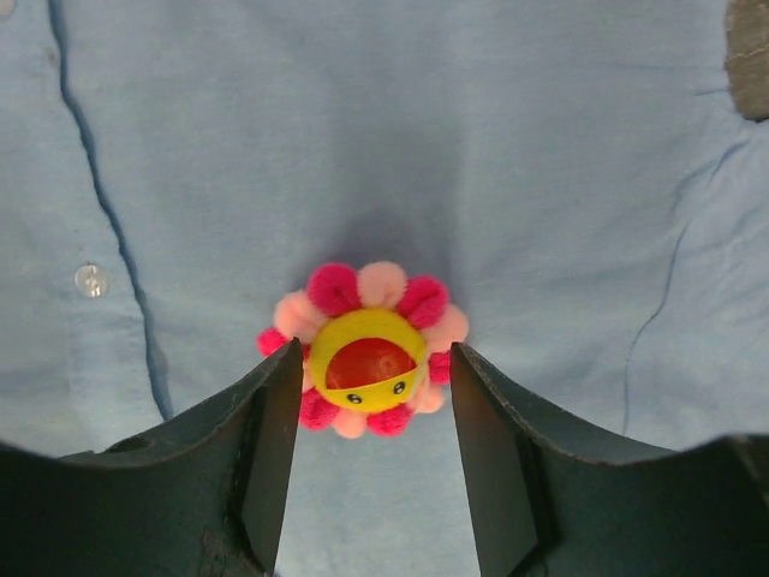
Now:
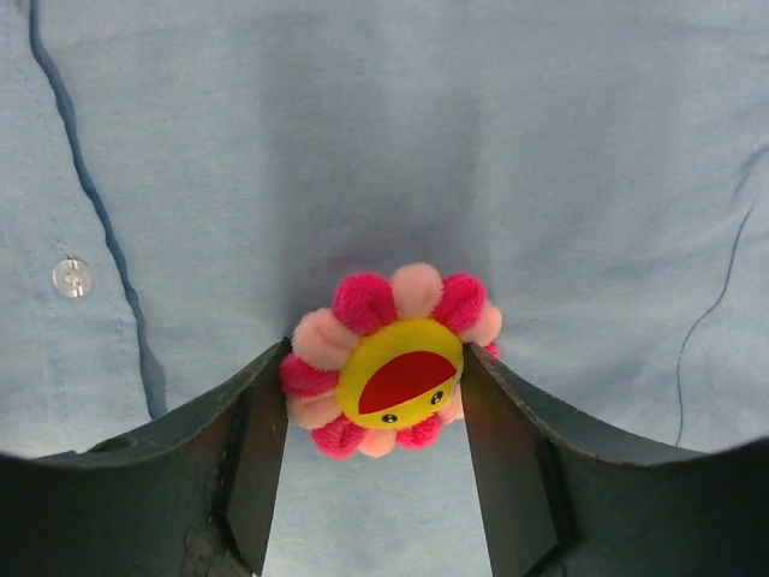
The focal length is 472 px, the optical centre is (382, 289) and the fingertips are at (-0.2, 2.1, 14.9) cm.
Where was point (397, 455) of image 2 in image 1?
[370, 441]
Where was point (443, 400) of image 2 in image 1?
[407, 392]
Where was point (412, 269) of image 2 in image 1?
[379, 266]
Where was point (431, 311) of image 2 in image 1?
[395, 305]
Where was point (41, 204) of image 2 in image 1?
[67, 219]
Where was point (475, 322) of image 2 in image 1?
[436, 321]
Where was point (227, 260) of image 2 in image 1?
[220, 266]
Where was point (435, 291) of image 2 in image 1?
[398, 287]
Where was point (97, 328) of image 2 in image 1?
[111, 323]
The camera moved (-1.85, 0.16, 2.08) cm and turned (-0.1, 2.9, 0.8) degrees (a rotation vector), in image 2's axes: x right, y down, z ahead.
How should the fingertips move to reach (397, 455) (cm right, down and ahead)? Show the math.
Same point in image 1: (370, 441)
Lens distortion: small
With the camera's turn undone = (370, 441) rotated by (0.1, -2.9, -0.8) degrees = (348, 441)
Disparity in x = 348 - 397 = -49 px
Pixels from centre = 348 - 382 = -34 px
Depth = (focal length × move right - pixels from centre × move ahead) / disparity = (472 × (-1.85) - (-34) × 2.08) / (-49) = (-873.2 - (-70.72)) / (-49) = -802.48 / (-49) = 16.4 cm
Right of the camera = (x - centre x) × depth / focal length = (397 - 382) × 16.4 / 472 = 0.5 cm
Down from the camera = (y - centre y) × depth / focal length = (455 - 289) × 16.4 / 472 = 5.8 cm
From the fingertips = (right, down, depth) - fingertips = (0.5, 5.8, 16.4) - (-0.2, 2.1, 14.9) = (0.7, 3.7, 1.5) cm
Between the fingers? no
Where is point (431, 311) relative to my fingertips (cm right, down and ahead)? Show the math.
Same point in image 1: (395, 305)
Lens distortion: small
With the camera's turn undone = (395, 305) rotated by (0.1, -2.9, -0.8) degrees = (371, 304)
Disparity in x = 371 - 431 = -60 px
Pixels from centre = 371 - 382 = -11 px
Depth = (focal length × move right - pixels from centre × move ahead) / disparity = (472 × (-1.85) - (-11) × 2.08) / (-60) = (-873.2 - (-22.88)) / (-60) = -850.32 / (-60) = 14.2 cm
Right of the camera = (x - centre x) × depth / focal length = (431 - 382) × 14.2 / 472 = 1.5 cm
Down from the camera = (y - centre y) × depth / focal length = (311 - 289) × 14.2 / 472 = 0.7 cm
From the fingertips = (right, down, depth) - fingertips = (1.5, 0.7, 14.2) - (-0.2, 2.1, 14.9) = (1.7, -1.4, -0.7) cm
Between the fingers? maybe
